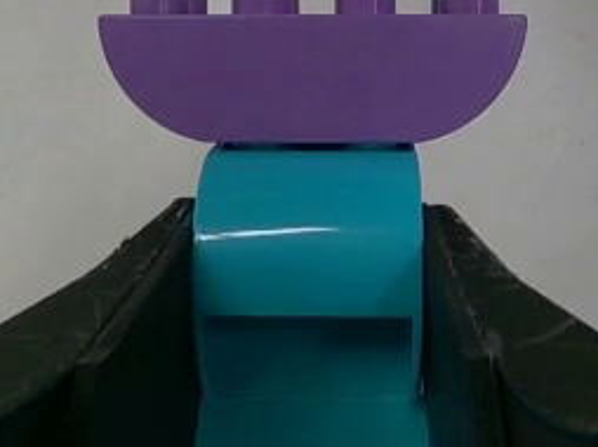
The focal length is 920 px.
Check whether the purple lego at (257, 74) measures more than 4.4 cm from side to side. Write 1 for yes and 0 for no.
0

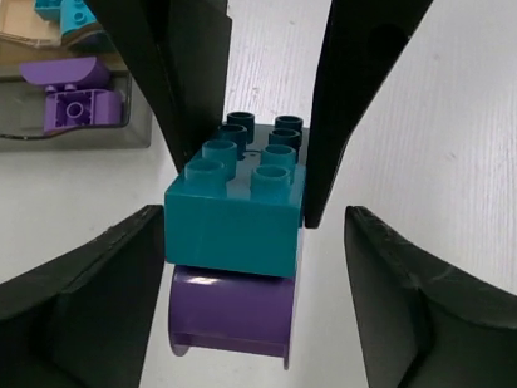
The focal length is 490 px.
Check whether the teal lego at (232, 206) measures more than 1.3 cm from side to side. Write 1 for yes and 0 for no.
1

